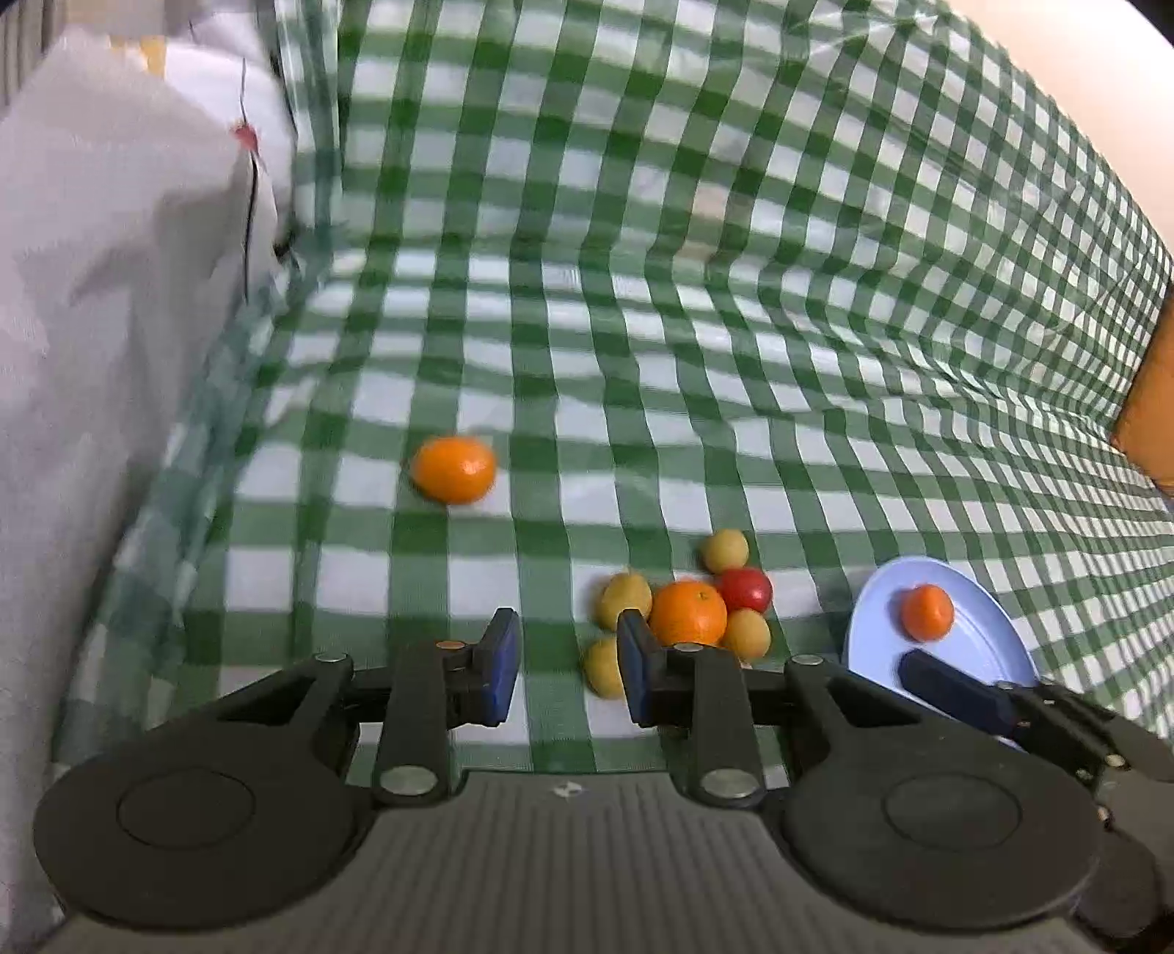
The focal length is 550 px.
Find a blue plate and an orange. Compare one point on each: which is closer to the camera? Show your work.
Blue plate: pixel (980, 643), depth ≈ 29.3 cm
Orange: pixel (450, 468), depth ≈ 25.7 cm
Comparison: 25.7 < 29.3
Answer: orange
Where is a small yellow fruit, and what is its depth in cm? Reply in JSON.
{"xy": [727, 551], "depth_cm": 28.7}
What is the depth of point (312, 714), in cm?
7.0
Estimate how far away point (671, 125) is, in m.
0.374
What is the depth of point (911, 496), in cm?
37.6
